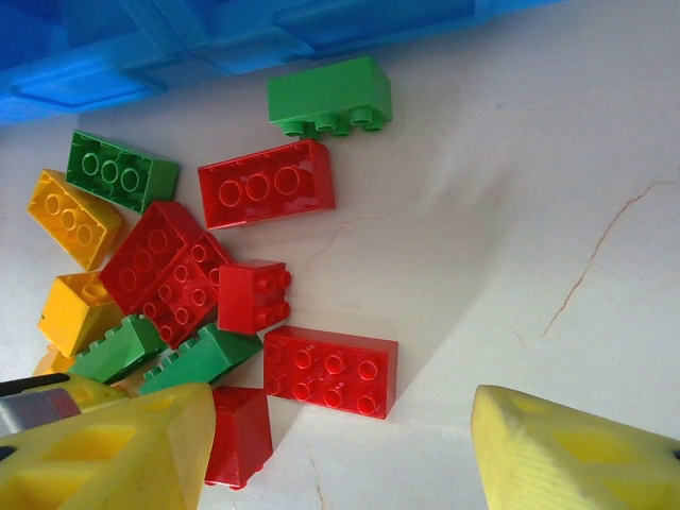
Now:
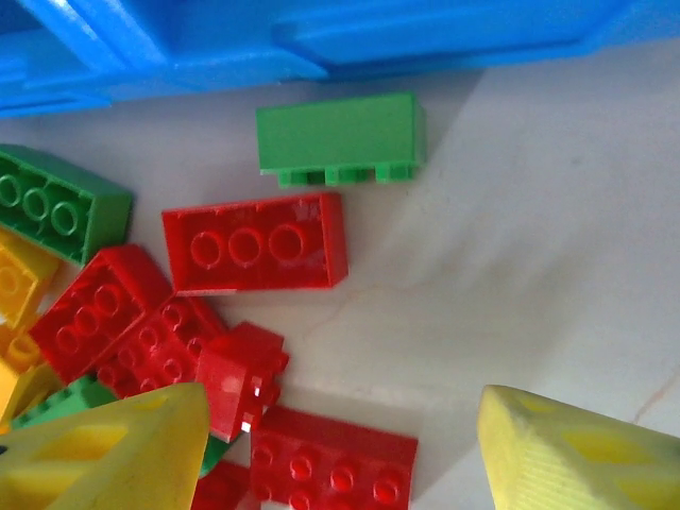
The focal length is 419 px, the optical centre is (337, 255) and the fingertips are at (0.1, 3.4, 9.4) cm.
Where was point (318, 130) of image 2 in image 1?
[308, 88]
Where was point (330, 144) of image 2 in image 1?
[316, 97]
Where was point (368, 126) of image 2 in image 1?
[341, 82]
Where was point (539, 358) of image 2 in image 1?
[485, 261]
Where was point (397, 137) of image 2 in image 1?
[361, 87]
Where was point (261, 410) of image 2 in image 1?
[271, 319]
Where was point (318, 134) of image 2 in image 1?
[308, 91]
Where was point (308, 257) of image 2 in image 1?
[303, 190]
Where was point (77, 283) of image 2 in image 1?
[136, 229]
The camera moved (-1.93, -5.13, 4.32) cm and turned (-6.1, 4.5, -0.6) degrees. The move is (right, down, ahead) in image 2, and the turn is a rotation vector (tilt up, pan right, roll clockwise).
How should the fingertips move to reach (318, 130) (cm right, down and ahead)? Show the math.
In image 1: (308, 88)
Lens distortion: small
Without the rotation = (308, 88) rotated by (6.1, -4.5, 0.6) degrees = (274, 32)
Parallax in y = 32 - 130 = -98 px
Pixels from centre = 32 - 255 = -223 px
Depth = (focal length * move down - pixels from centre * move ahead) / parallax = (419 * (-5.13) - (-223) * 4.32) / (-98) = (-2149.47 - (-963.36)) / (-98) = -1186.11 / (-98) = 12.1 cm
Right of the camera = (x - centre x) * depth / focal length = (318 - 337) * 12.1 / 419 = -0.5 cm
Down from the camera = (y - centre y) * depth / focal length = (130 - 255) * 12.1 / 419 = -3.6 cm
Offset = (right, down, depth) - fingertips = (-0.5, -3.6, 12.1) - (0.1, 3.4, 9.4) = (-0.6, -7.0, 2.7) cm
Between the fingers? no
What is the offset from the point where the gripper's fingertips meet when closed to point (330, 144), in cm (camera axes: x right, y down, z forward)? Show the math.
In image 1: (316, 97)
Lens distortion: small
Without the rotation = (316, 97) rotated by (6.1, -4.5, 0.6) degrees = (283, 42)
Parallax in y = 42 - 144 = -102 px
Pixels from centre = 42 - 255 = -213 px
Depth = (focal length * move down - pixels from centre * move ahead) / parallax = (419 * (-5.13) - (-213) * 4.32) / (-102) = (-2149.47 - (-920.16)) / (-102) = -1229.31 / (-102) = 12.1 cm
Right of the camera = (x - centre x) * depth / focal length = (330 - 337) * 12.1 / 419 = -0.2 cm
Down from the camera = (y - centre y) * depth / focal length = (144 - 255) * 12.1 / 419 = -3.2 cm
Offset = (right, down, depth) - fingertips = (-0.2, -3.2, 12.1) - (0.1, 3.4, 9.4) = (-0.3, -6.6, 2.7) cm
Between the fingers? no
